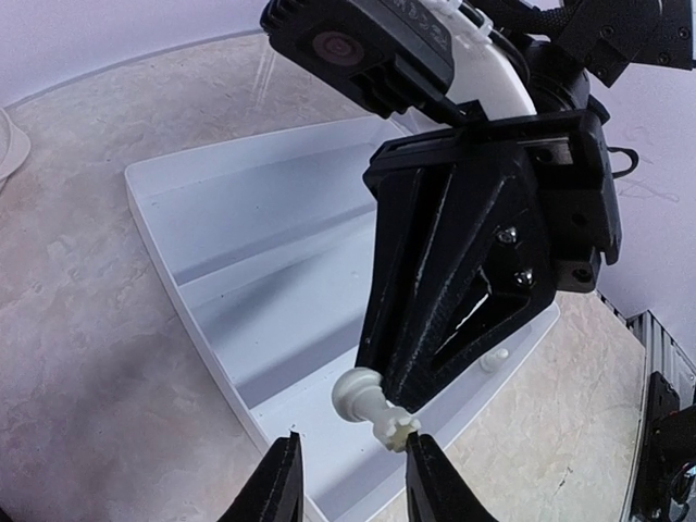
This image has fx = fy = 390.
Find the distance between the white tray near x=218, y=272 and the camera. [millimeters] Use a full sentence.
The white tray near x=218, y=272 appears at a camera distance of 251 mm.

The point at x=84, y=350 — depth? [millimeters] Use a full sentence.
Along the camera's viewing axis, the point at x=84, y=350 is 188 mm out.

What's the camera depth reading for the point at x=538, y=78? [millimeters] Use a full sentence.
From the lens, the point at x=538, y=78 is about 152 mm away.

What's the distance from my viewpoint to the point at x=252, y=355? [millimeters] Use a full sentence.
In camera coordinates, the point at x=252, y=355 has a depth of 228 mm.

